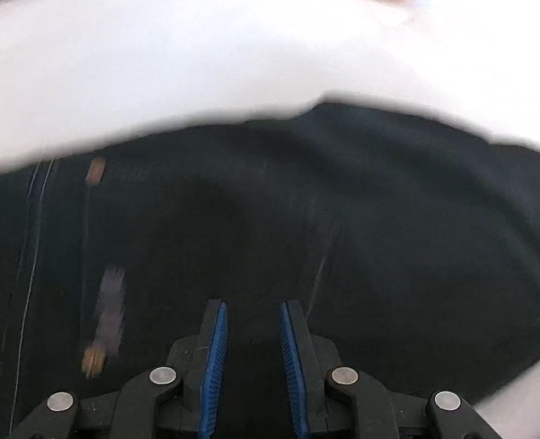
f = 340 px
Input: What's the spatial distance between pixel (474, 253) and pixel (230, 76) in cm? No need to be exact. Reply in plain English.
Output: I'd say 29 centimetres.
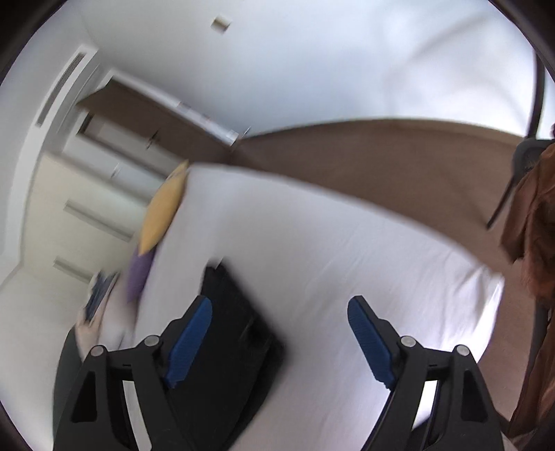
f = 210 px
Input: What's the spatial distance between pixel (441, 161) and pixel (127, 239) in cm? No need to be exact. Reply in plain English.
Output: I'd say 319 centimetres.
